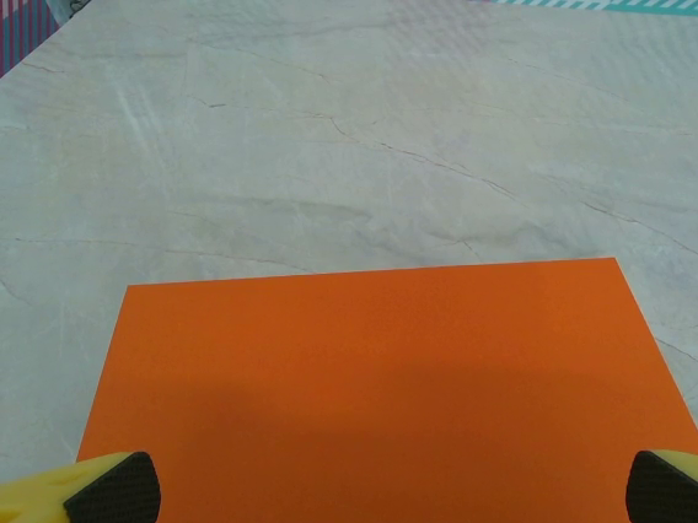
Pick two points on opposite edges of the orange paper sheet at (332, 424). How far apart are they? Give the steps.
Real span ~ 19.5 cm
Edge pixels: (89, 424), (693, 424)
Span in the image = 693 - 89 = 604 px
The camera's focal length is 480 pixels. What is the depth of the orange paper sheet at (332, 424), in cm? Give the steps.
Depth = focal length * real span / span in the image = 480 * 19.5 / 604 = 15.5 cm
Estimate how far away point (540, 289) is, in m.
0.19
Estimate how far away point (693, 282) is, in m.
0.19
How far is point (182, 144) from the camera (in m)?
0.24
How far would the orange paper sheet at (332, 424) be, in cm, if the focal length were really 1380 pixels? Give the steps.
Depth = focal length * real span / span in the image = 1380 * 19.5 / 604 = 44.6 cm
